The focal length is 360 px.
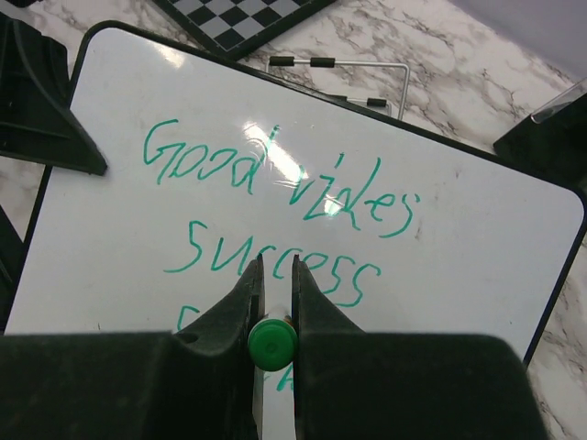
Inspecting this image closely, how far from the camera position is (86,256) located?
0.294 m

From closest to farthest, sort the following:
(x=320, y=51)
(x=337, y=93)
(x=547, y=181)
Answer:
(x=547, y=181) < (x=337, y=93) < (x=320, y=51)

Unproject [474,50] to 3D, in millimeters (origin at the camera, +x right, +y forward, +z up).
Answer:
(268, 534, 257)

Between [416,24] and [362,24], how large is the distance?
8.5 cm

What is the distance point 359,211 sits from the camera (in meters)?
0.287

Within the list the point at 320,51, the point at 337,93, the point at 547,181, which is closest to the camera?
the point at 547,181

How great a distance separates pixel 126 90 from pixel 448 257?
288 mm

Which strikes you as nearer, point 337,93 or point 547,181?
point 547,181

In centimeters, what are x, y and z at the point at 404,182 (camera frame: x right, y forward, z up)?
(8.6, 28.4, 3.1)

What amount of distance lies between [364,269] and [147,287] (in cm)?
17.8

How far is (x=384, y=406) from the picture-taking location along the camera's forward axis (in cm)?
3.3

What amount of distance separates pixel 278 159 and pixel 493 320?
215mm

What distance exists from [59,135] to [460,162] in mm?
311

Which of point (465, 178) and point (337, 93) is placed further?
point (337, 93)

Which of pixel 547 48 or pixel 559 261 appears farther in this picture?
pixel 547 48

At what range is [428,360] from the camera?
0.035 meters

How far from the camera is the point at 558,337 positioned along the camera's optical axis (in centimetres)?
36.3

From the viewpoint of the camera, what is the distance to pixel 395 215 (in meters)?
0.286

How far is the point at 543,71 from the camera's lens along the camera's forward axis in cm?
51.4

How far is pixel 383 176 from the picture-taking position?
284 millimetres

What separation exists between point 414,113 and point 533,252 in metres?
0.269

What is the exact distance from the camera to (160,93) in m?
0.284

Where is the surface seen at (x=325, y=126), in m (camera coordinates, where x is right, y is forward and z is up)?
(0.023, 0.283, 0.075)
